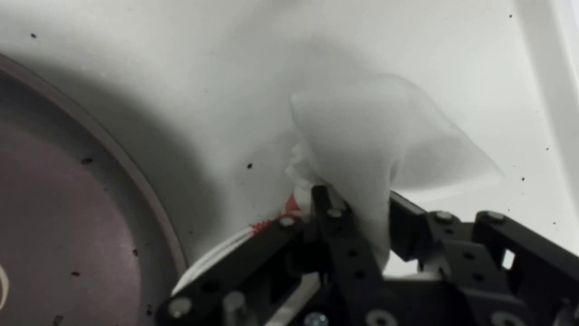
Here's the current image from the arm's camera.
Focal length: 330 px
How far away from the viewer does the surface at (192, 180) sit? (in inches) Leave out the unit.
8.8

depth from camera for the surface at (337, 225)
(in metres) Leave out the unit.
0.122

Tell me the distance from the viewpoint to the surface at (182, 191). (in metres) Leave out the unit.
0.223

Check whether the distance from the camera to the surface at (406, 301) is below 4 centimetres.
no

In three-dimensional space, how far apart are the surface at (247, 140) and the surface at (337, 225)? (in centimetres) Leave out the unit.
12.1

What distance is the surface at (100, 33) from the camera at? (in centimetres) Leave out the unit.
20.3

